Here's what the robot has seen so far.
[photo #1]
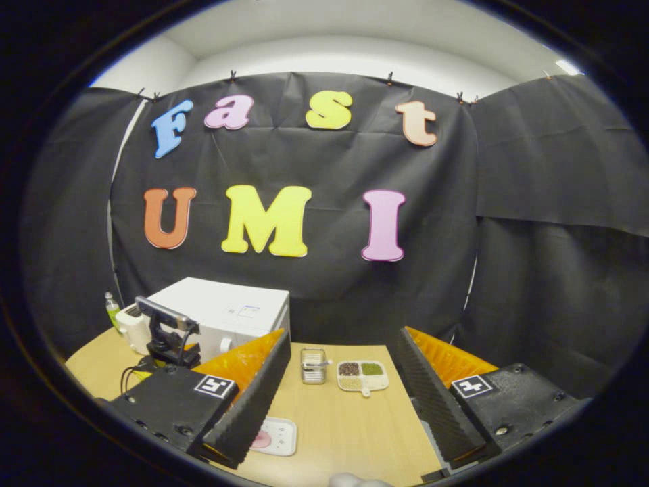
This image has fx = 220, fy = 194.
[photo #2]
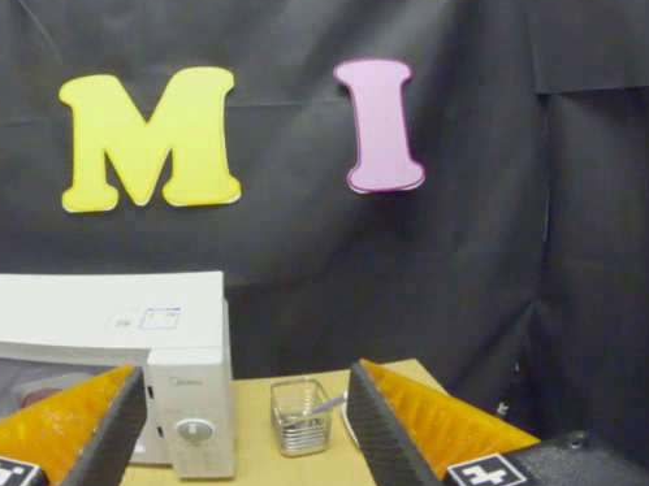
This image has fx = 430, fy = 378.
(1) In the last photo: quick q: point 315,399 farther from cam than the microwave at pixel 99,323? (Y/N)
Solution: Y.
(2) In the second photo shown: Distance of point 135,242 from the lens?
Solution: About 73.8 centimetres.
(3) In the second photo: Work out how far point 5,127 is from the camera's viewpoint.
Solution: About 59.2 centimetres.
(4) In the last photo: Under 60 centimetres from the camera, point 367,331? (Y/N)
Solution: N.
